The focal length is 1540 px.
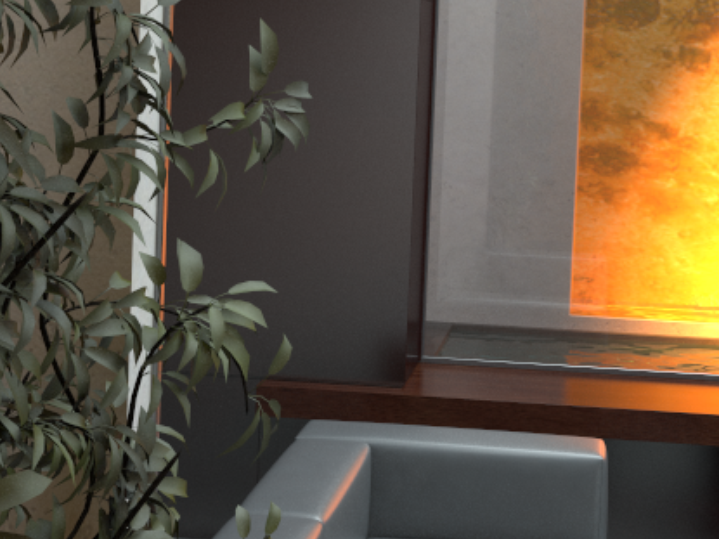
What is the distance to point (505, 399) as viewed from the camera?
17.7 feet

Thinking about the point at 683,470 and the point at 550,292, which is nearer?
the point at 683,470

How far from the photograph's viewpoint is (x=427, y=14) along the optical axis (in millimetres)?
5569

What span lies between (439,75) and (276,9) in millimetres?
751

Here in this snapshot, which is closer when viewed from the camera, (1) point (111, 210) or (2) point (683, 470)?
(1) point (111, 210)

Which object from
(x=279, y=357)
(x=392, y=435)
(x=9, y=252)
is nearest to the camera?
(x=9, y=252)

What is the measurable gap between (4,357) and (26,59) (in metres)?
0.67

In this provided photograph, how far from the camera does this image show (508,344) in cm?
593

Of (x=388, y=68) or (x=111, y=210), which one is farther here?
(x=388, y=68)

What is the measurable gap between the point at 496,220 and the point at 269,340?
0.99 m

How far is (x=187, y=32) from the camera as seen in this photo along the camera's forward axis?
547 cm

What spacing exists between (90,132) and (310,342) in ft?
10.9

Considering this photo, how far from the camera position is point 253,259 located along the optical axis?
5546mm

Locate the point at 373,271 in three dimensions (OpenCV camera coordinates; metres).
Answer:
(0.05, 0.00, 5.48)

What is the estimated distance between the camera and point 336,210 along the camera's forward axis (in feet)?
18.0

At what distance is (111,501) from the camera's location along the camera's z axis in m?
1.98

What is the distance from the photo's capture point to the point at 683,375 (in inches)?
229

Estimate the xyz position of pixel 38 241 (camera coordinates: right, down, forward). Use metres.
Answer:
(-0.36, -0.03, 1.75)

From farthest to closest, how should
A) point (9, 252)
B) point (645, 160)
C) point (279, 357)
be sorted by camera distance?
point (645, 160) → point (279, 357) → point (9, 252)

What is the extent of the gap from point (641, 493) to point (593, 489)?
1050 mm

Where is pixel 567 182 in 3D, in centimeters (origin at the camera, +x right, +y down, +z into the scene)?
(79, -33, 580)

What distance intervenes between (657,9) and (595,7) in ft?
0.77

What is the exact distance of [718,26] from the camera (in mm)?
5635
